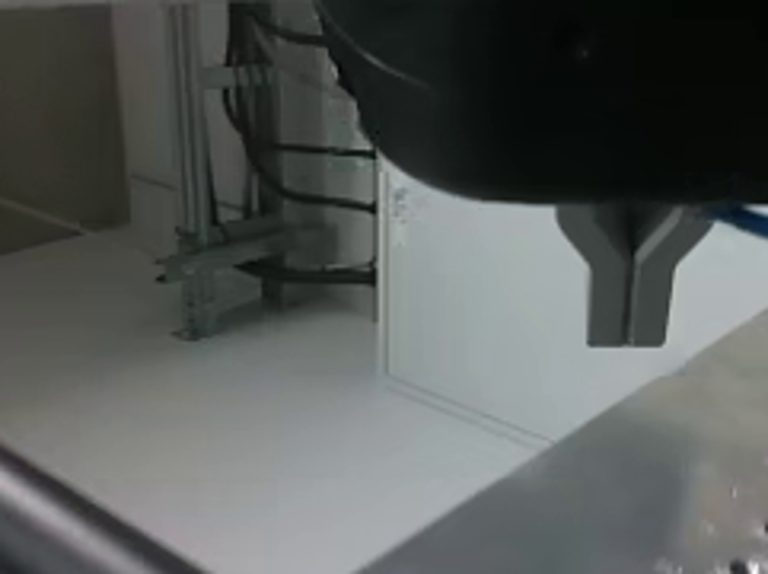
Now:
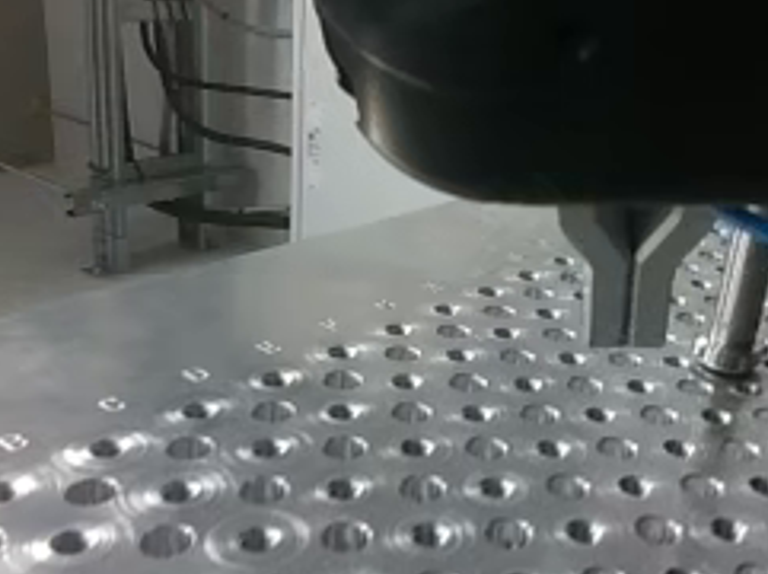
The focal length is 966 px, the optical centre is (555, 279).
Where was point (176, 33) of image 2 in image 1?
[256, 97]
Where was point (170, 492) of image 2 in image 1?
out of view
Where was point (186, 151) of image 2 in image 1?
[267, 212]
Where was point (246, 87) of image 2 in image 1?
[325, 147]
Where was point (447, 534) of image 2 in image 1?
out of view
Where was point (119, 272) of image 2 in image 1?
[207, 335]
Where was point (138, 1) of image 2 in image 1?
[219, 69]
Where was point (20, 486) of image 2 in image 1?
out of view
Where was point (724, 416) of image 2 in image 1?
out of view
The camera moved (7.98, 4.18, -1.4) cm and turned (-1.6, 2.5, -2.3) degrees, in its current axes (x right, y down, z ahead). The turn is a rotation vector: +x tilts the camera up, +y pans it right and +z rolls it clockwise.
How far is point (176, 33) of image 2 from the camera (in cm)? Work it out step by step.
Match in image 1: (256, 97)
Lens distortion: small
Corrected for the turn = (256, 97) rotated by (1.6, -2.5, 2.3) degrees = (216, 53)
Parallax in x = 216 - 176 = 40 px
Pixels from centre = 216 - 555 = -339 px
Depth = (focal length * move right - pixels from centre * move ahead) / parallax = (966 * 7.98 - (-339) * (-1.4)) / 40 = (7708.68 - 474.6) / 40 = 7234.08 / 40 = 180.9 cm
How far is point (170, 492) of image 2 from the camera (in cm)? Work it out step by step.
Match in image 1: out of view, so can't triangulate
Estimated depth ≈ 17.1 cm
